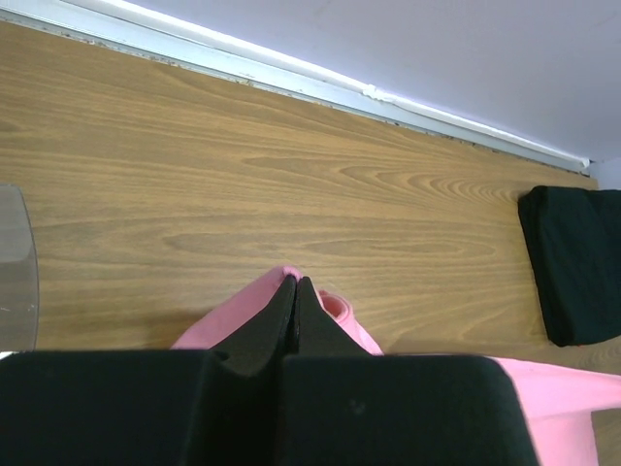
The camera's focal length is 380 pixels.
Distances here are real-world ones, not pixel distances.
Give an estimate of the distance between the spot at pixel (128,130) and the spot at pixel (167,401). 28 cm
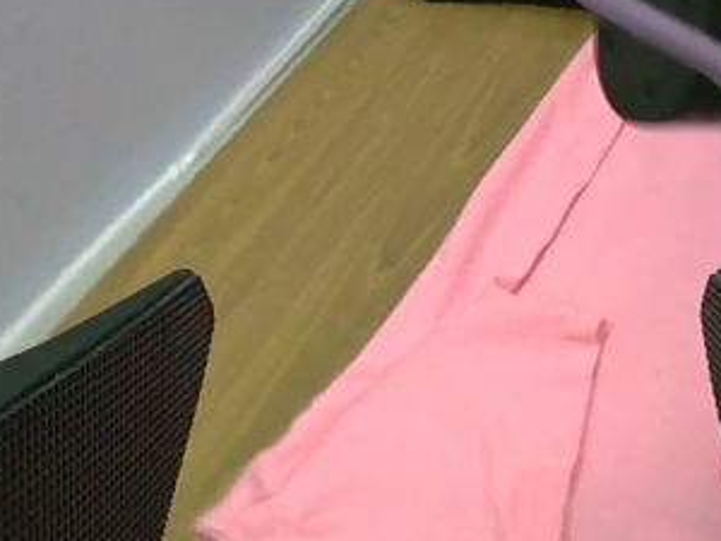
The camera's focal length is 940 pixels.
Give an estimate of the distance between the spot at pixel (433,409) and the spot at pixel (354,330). 10 cm
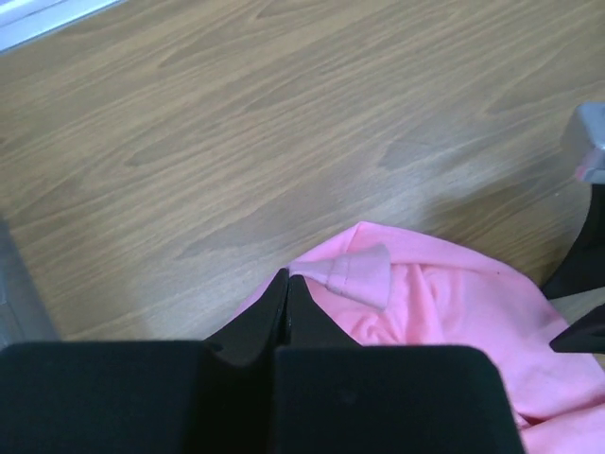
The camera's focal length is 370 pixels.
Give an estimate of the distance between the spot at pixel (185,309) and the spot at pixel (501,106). 33 cm
